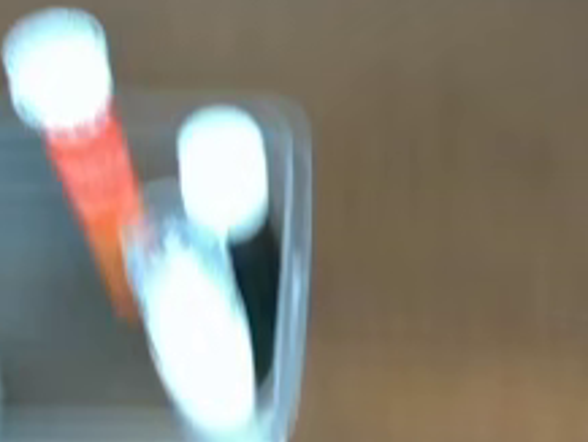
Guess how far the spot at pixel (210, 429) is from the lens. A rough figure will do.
I'd estimate 27cm.
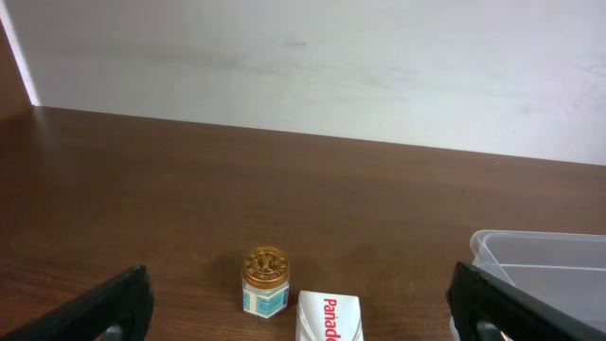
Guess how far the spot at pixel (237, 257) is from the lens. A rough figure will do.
I'd estimate 33cm.
